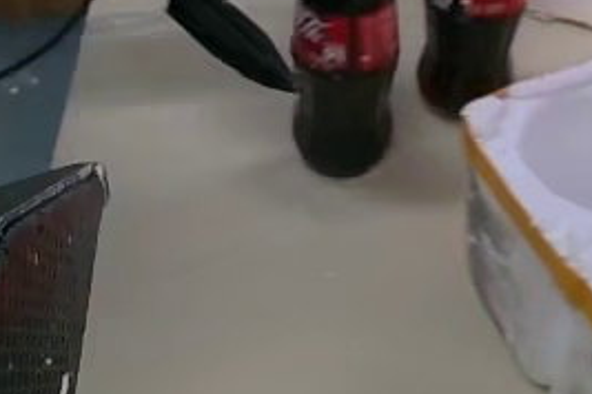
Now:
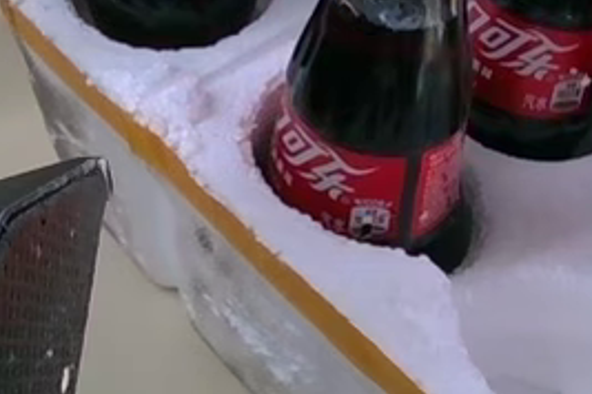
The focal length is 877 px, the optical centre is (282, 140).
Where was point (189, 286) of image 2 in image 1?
[565, 391]
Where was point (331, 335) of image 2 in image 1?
out of view
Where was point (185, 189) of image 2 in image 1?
out of view
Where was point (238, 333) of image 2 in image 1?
out of view
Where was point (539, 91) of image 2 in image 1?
out of view
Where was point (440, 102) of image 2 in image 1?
out of view
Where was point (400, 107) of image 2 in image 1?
out of view
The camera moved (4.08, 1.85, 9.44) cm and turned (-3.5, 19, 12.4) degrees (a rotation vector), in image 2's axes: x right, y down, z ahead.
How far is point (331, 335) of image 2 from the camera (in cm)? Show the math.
Match in image 1: out of view, so can't triangulate
Depth ≈ 21.4 cm
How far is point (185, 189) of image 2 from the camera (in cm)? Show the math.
Match in image 1: out of view, so can't triangulate
Depth ≈ 24.1 cm
